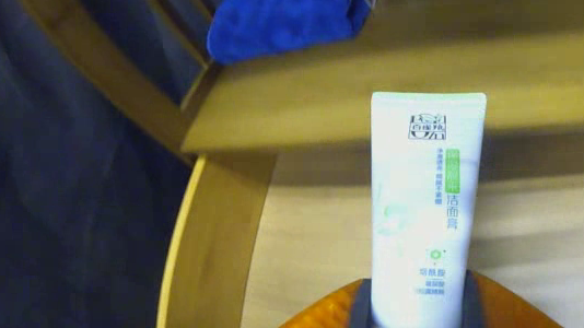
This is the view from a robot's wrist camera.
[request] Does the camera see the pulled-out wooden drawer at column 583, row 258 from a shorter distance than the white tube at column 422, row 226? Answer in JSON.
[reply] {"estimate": false}
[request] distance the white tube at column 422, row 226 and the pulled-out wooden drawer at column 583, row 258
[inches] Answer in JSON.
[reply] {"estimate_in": 8.4}
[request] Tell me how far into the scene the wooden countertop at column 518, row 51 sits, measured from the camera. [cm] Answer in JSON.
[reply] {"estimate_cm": 21.5}
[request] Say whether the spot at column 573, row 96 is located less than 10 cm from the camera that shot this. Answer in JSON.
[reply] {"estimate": false}
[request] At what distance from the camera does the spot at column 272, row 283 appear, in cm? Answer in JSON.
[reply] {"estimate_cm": 35.5}
